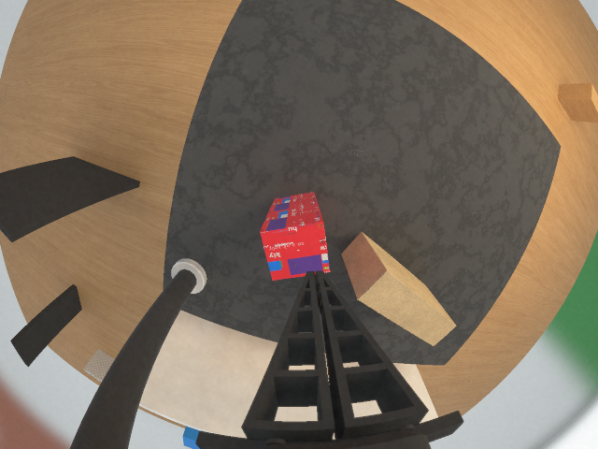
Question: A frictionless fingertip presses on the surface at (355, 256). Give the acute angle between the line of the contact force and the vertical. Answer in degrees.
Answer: 90

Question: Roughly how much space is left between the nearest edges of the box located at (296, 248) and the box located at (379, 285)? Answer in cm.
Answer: 7.9

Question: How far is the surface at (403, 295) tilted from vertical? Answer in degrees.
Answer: 90

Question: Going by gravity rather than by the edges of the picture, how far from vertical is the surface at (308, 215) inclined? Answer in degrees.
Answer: 0

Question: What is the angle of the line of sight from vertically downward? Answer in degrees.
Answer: 19

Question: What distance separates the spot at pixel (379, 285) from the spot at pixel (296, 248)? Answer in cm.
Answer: 14.9

